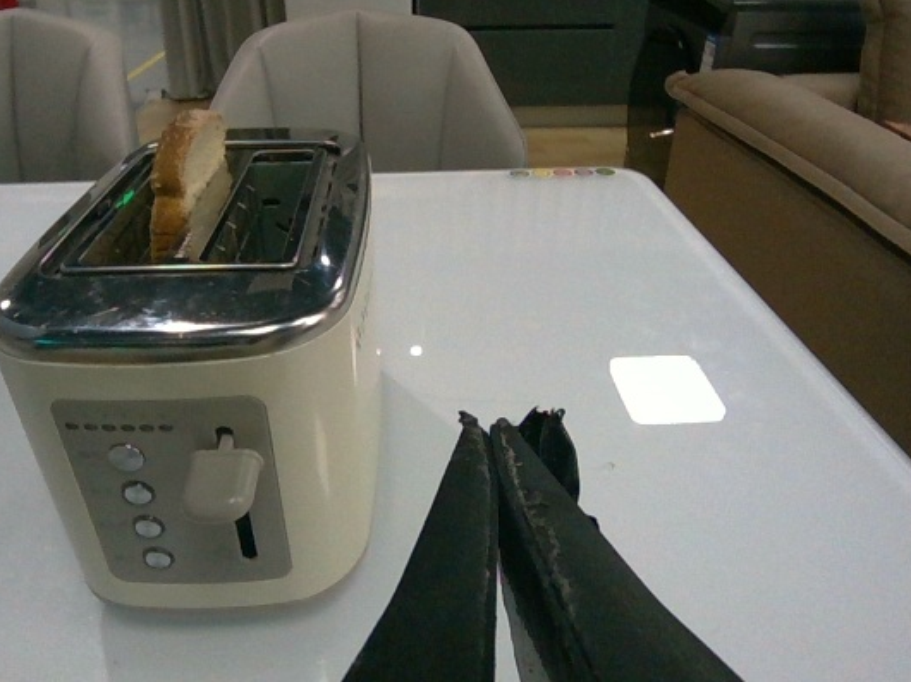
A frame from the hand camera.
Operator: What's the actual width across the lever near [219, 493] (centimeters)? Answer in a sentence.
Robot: A grasp on the lever near [219, 493] requires a jaw opening of about 2.5 cm.
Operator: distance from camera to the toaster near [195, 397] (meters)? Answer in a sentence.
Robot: Looking through the camera, the toaster near [195, 397] is about 0.252 m away.
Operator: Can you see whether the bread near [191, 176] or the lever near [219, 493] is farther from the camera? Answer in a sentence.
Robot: As for the bread near [191, 176] and the lever near [219, 493], the farther away is the bread.
